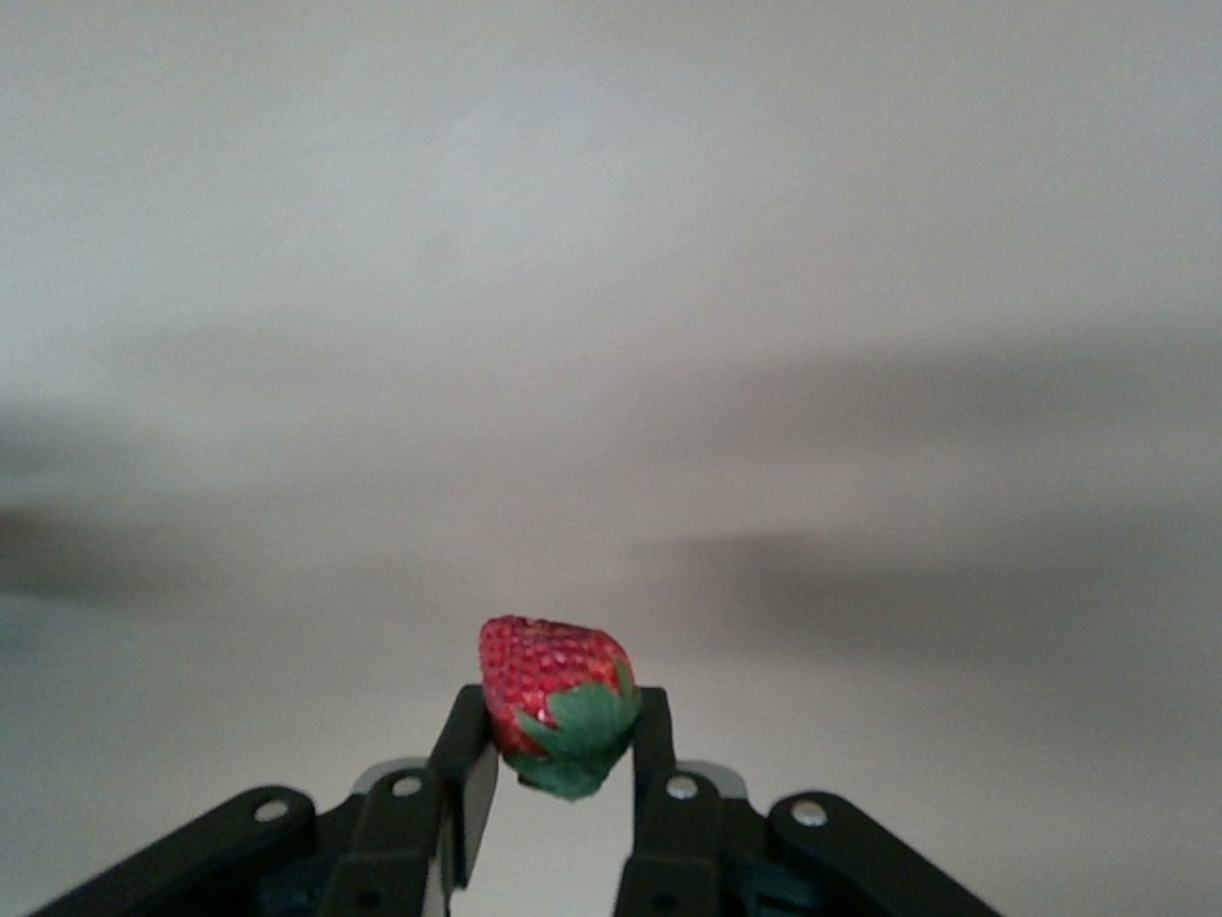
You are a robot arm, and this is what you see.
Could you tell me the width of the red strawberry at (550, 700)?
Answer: 3 cm
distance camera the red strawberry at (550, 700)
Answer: The depth is 14 cm.
